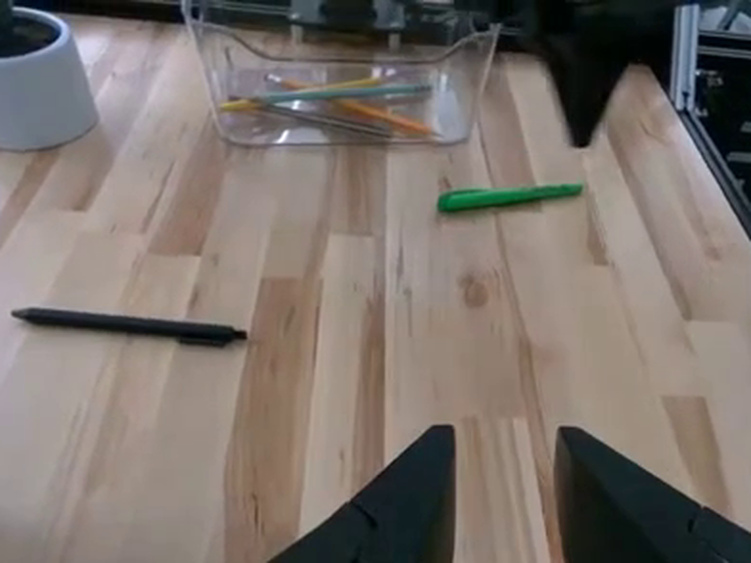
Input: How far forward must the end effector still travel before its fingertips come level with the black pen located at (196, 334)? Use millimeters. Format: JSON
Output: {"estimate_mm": 280}
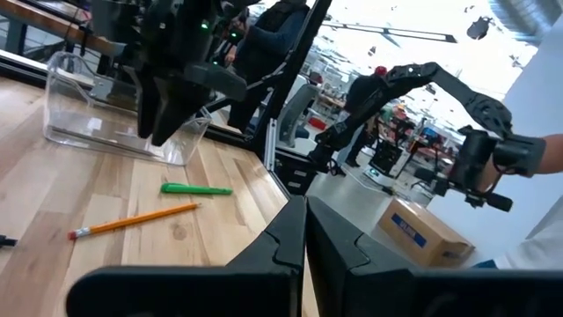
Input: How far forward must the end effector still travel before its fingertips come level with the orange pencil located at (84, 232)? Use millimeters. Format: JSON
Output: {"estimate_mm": 165}
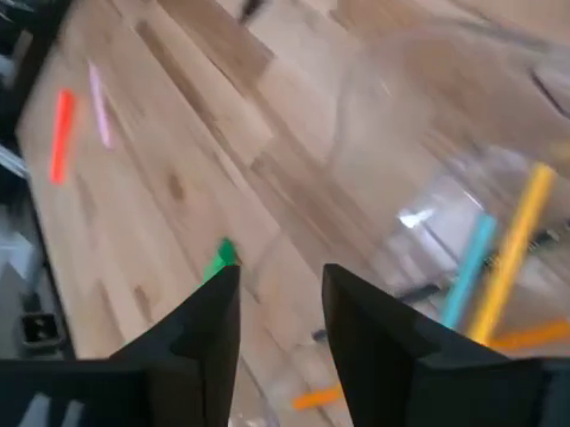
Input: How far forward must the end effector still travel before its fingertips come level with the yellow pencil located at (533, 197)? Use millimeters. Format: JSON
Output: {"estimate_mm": 84}
